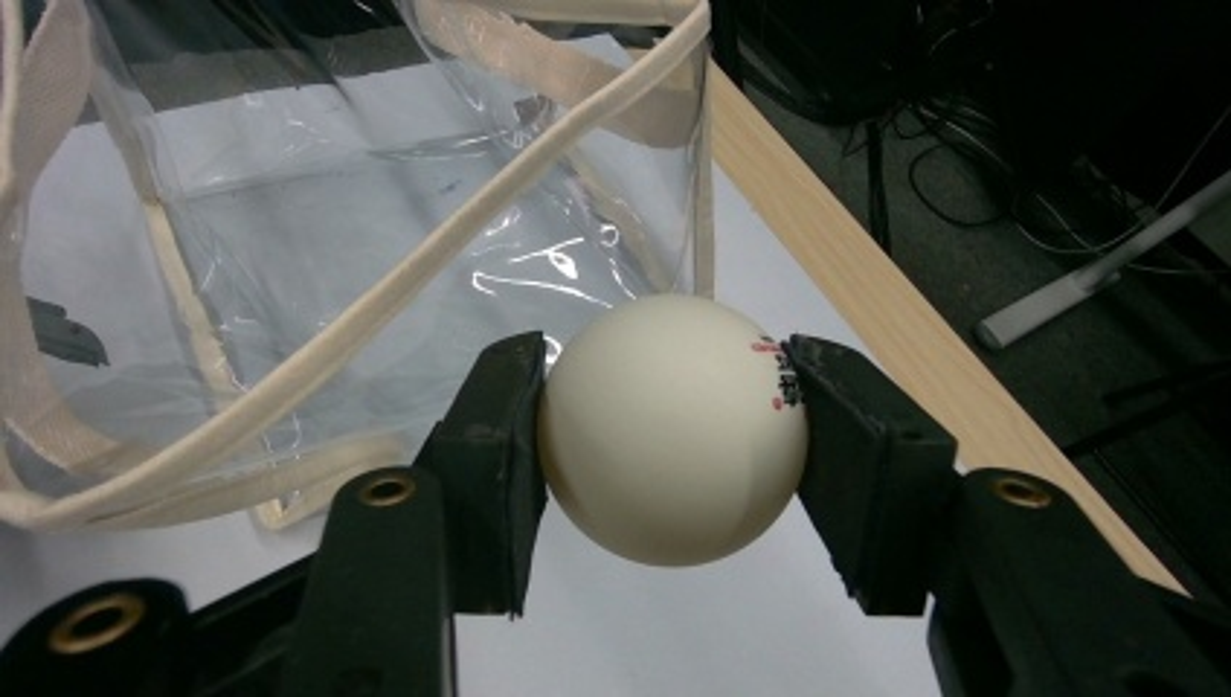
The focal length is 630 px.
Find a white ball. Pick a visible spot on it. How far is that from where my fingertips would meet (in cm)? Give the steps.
Where the fingertips would meet: pixel (664, 384), depth ≈ 11.2 cm
White ball: pixel (672, 428), depth ≈ 8.1 cm
Ahead = object depth - fingertip depth = 8.1 - 11.2 = -3.1 cm
Right of the fingertips ≈ -0.1 cm
Down from the fingertips ≈ 0.4 cm
Straight-line distance = √(ahead² + right² + down²) = √((-3.1)² + (-0.1)² + 0.4²) = 3.1 cm
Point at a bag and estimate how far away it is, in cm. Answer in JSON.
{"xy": [309, 210], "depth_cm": 36.6}
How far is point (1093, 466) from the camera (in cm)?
121.2
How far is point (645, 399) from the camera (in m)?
0.083
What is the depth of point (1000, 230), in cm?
152.8
